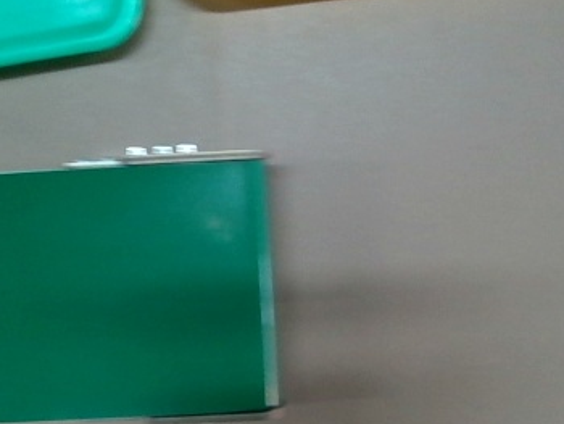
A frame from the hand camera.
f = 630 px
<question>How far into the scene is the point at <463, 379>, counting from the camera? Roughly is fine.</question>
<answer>17 inches</answer>
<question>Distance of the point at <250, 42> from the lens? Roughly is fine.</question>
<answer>16 inches</answer>
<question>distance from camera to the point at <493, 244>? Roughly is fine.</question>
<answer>17 inches</answer>
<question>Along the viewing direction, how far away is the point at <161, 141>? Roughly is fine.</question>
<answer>17 inches</answer>
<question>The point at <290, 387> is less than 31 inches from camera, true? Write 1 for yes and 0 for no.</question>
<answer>1</answer>
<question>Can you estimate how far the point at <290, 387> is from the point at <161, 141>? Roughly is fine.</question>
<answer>8 inches</answer>
